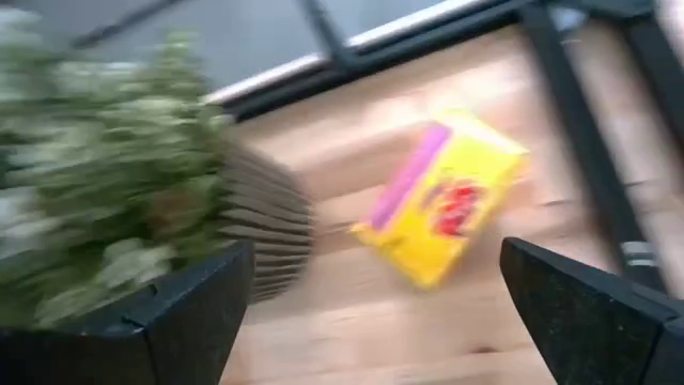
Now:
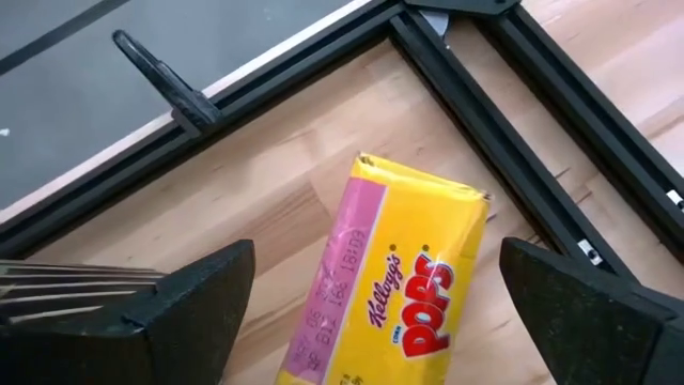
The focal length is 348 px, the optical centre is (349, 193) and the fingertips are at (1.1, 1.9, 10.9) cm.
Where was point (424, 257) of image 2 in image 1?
[470, 179]
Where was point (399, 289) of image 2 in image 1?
[444, 194]
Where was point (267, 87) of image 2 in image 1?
[401, 46]
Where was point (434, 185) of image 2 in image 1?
[491, 139]
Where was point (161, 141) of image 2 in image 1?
[309, 73]
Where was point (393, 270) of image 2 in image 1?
[445, 181]
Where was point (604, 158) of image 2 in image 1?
out of view
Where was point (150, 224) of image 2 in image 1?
[285, 135]
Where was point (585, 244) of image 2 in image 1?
[633, 245]
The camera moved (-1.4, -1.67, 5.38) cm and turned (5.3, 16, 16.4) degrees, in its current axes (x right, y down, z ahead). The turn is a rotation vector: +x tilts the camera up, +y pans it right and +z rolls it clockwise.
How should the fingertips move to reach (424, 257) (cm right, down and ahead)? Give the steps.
Same point in image 1: (470, 179)
Lens distortion: small
Corrected for the turn = (470, 179) rotated by (-5.3, -16, -16.4) degrees = (365, 193)
Disparity in y = 193 − 257 = -64 px
Pixels from centre = 193 − 193 = 0 px
Depth = (focal length × move down − pixels from centre × move ahead) ÷ disparity = (348 × (-1.67) − 0 × 5.38) ÷ (-64) = (-581.16 − 0) ÷ (-64) = -581.16 ÷ (-64) = 9.1 cm
Right of the camera = (x − centre x) × depth ÷ focal length = (424 − 349) × 9.1 ÷ 348 = 2.0 cm
Down from the camera = (y − centre y) × depth ÷ focal length = (257 − 193) × 9.1 ÷ 348 = 1.7 cm
From the fingertips = (right, down, depth) − fingertips = (2.0, 1.7, 9.1) − (1.1, 1.9, 10.9) = (0.9, -0.2, -1.8) cm
Between the fingers? yes
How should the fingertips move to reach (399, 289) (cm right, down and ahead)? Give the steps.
Same point in image 1: (444, 194)
Lens distortion: small
Corrected for the turn = (444, 194) rotated by (-5.3, -16, -16.4) degrees = (347, 213)
Disparity in y = 213 − 289 = -76 px
Pixels from centre = 213 − 193 = 20 px
Depth = (focal length × move down − pixels from centre × move ahead) ÷ disparity = (348 × (-1.67) − 20 × 5.38) ÷ (-76) = (-581.16 − 107.6) ÷ (-76) = -688.76 ÷ (-76) = 9.1 cm
Right of the camera = (x − centre x) × depth ÷ focal length = (399 − 349) × 9.1 ÷ 348 = 1.3 cm
Down from the camera = (y − centre y) × depth ÷ focal length = (289 − 193) × 9.1 ÷ 348 = 2.5 cm
From the fingertips = (right, down, depth) − fingertips = (1.3, 2.5, 9.1) − (1.1, 1.9, 10.9) = (0.2, 0.6, -1.8) cm
Between the fingers? yes
